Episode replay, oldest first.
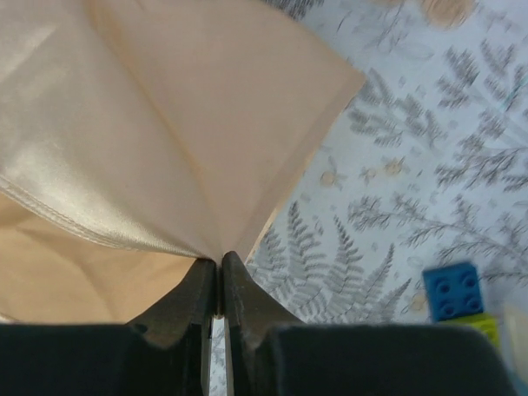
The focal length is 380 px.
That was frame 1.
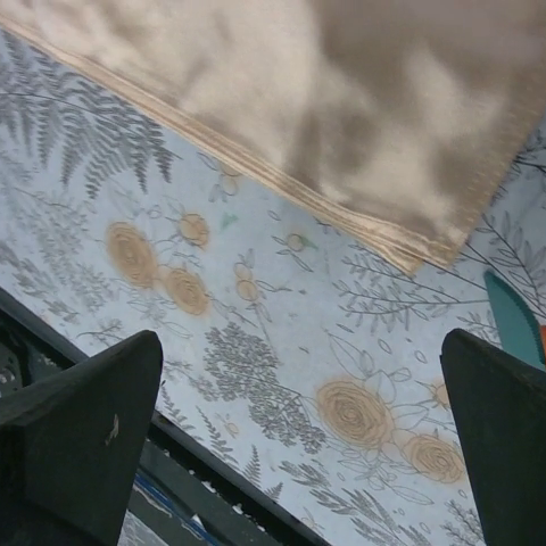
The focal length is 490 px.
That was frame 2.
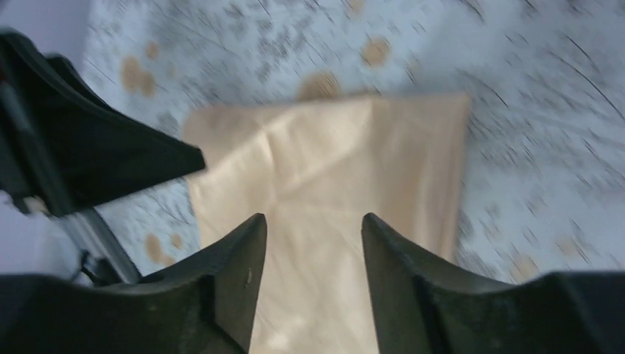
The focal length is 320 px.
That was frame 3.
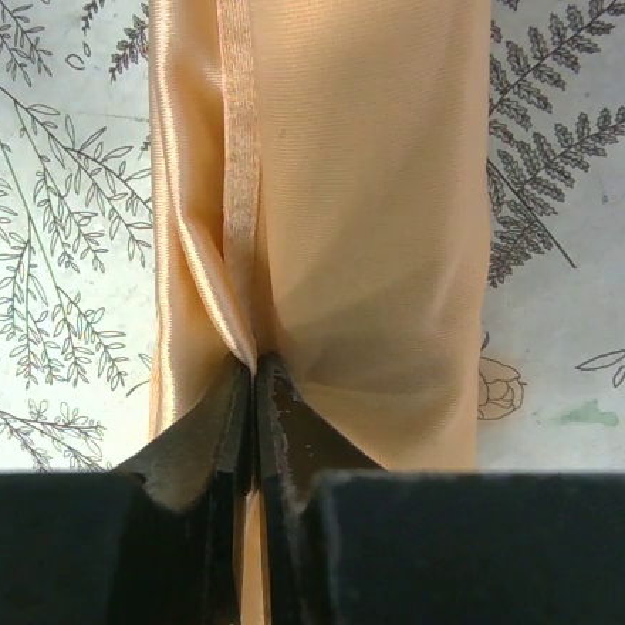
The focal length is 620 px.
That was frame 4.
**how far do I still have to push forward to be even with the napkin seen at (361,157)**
0.9 cm

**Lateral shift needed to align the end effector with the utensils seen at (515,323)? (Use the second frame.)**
Right: 7.4 cm

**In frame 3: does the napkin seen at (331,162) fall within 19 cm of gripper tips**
Yes

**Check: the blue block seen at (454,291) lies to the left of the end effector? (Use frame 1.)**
No

